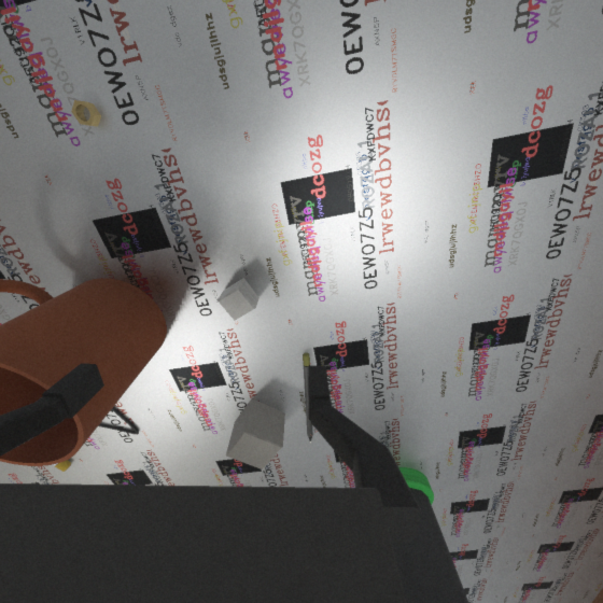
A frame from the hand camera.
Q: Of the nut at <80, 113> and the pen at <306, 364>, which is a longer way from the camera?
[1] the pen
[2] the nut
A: 1
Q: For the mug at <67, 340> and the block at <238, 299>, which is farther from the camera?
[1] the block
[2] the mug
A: 1
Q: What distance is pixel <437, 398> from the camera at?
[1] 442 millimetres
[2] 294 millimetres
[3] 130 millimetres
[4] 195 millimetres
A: 2
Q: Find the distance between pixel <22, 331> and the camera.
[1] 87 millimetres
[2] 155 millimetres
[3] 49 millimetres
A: 2
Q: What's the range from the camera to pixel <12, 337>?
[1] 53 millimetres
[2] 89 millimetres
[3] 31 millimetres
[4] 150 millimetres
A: 4
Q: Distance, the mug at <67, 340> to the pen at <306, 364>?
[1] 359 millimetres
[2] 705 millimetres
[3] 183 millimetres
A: 3
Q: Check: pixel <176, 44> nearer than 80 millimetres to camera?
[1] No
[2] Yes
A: 1
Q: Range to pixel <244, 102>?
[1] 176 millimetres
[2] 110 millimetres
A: 1
